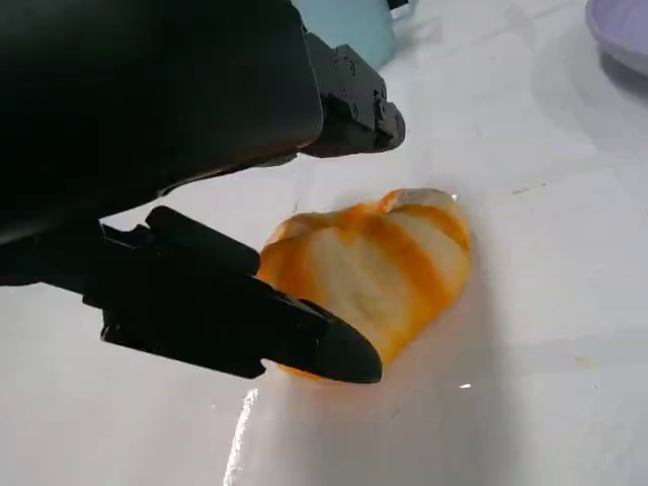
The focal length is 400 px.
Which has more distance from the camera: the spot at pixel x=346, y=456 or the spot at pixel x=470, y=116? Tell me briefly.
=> The spot at pixel x=470, y=116 is further.
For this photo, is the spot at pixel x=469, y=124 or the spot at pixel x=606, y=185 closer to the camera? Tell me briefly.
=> That would be the spot at pixel x=606, y=185.
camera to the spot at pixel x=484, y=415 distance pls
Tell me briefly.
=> Roughly 13.7 cm.
